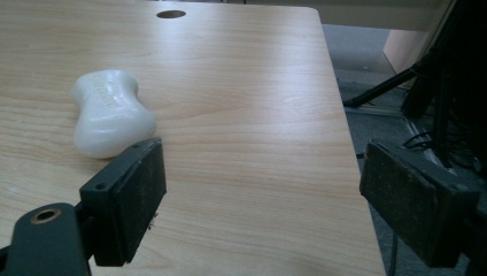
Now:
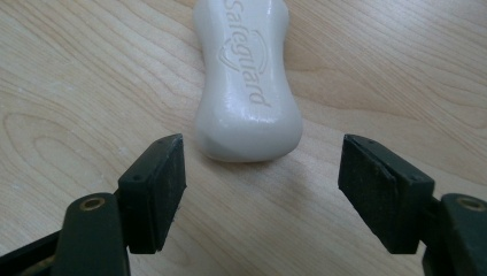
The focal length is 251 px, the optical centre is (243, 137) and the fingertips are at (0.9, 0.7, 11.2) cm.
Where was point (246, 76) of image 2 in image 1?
[104, 99]
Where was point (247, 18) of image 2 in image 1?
[104, 79]
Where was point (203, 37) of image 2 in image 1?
[77, 98]
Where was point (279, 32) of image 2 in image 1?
[126, 81]
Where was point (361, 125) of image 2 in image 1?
[206, 120]
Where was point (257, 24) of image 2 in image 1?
[110, 80]
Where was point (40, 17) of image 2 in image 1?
out of view
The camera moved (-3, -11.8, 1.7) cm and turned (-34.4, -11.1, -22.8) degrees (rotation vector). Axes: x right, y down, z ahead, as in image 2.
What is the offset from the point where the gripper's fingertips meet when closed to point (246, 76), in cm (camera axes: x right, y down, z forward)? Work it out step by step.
Match in image 1: (104, 99)
Lens distortion: small
With the camera's turn undone = (104, 99) rotated by (34.4, 11.1, 22.8) degrees = (188, -147)
Parallax in y = -147 - 76 = -223 px
Pixels from centre = -147 - 137 = -284 px
Depth = (focal length * move down - pixels from centre * move ahead) / parallax = (251 * (-11.8) - (-284) * 1.7) / (-223) = (-2961.8 - (-482.8)) / (-223) = -2479 / (-223) = 11.1 cm
Right of the camera = (x - centre x) * depth / focal length = (246 - 243) * 11.1 / 251 = 0.1 cm
Down from the camera = (y - centre y) * depth / focal length = (76 - 137) * 11.1 / 251 = -2.7 cm
Offset = (right, down, depth) - fingertips = (0.1, -2.7, 11.1) - (0.9, 0.7, 11.2) = (-0.8, -3.4, -0.1) cm
Would closing now pinch that exact spot? no
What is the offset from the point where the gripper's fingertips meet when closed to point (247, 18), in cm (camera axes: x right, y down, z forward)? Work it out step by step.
Match in image 1: (104, 79)
Lens distortion: small
With the camera's turn undone = (104, 79) rotated by (34.4, 11.1, 22.8) degrees = (193, -186)
Parallax in y = -186 - 18 = -204 px
Pixels from centre = -186 - 137 = -323 px
Depth = (focal length * move down - pixels from centre * move ahead) / parallax = (251 * (-11.8) - (-323) * 1.7) / (-204) = (-2961.8 - (-549.1)) / (-204) = -2412.7 / (-204) = 11.8 cm
Right of the camera = (x - centre x) * depth / focal length = (247 - 243) * 11.8 / 251 = 0.2 cm
Down from the camera = (y - centre y) * depth / focal length = (18 - 137) * 11.8 / 251 = -5.6 cm
Offset = (right, down, depth) - fingertips = (0.2, -5.6, 11.8) - (0.9, 0.7, 11.2) = (-0.7, -6.3, 0.6) cm
Would closing now pinch that exact spot? no
